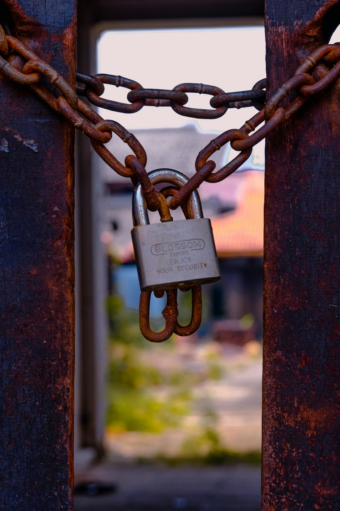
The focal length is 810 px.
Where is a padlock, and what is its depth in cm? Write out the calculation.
Pixel: (172, 242)
Edges: (155, 170), (184, 286)
Span in the image = √((184 − 155)² + (286 − 170)²) = 120 px
Real span ≈ 8.1 cm
Depth = focal length × real span / span in the image = 810 × 8.1 / 120 = 54.7 cm
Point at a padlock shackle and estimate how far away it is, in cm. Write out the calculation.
Pixel: (164, 179)
Edges: (132, 202), (196, 190)
Span in the image = √((196 − 132)² + (202 − 190)²) = 65 px
Real span ≈ 4.5 cm
Depth = focal length × real span / span in the image = 810 × 4.5 / 65 = 56.1 cm
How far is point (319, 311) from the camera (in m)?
0.55
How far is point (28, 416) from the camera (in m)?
0.55
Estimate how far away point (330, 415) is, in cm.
54.8
